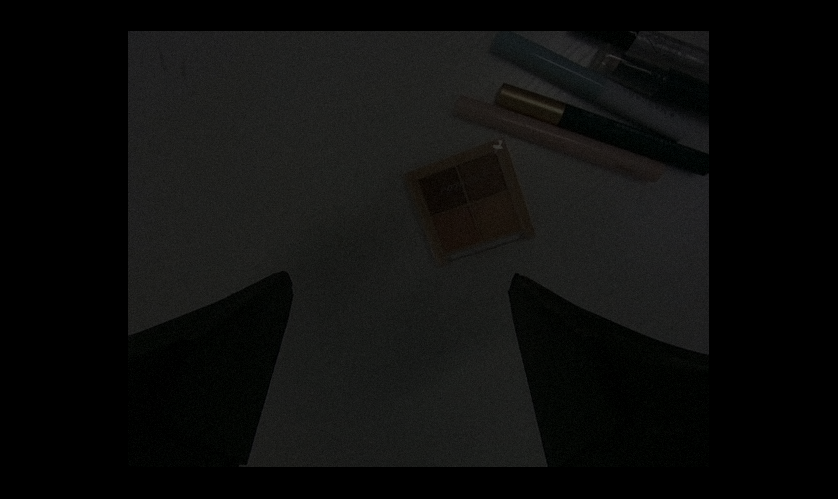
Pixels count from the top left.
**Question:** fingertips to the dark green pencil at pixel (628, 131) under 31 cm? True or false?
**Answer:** true

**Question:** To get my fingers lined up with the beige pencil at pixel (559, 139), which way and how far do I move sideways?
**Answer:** The lateral offset of the beige pencil at pixel (559, 139) from the gripper fingertips is 9.4 cm to the right.

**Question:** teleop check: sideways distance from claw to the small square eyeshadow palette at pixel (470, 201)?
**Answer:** Lining my fingers up with the small square eyeshadow palette at pixel (470, 201) takes a sideways move of 4.3 cm to the right.

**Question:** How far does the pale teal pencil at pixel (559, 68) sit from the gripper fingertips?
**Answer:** Distance from the fingertips to the pale teal pencil at pixel (559, 68): 16.2 cm.

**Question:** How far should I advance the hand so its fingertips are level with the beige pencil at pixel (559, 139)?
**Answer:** Looking down the gripper's axis, the fingertips are behind the beige pencil at pixel (559, 139) by 10.9 cm.

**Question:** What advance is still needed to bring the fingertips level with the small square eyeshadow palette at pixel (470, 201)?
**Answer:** The remaining forward travel before the fingers are even with the small square eyeshadow palette at pixel (470, 201) is 9.4 cm.

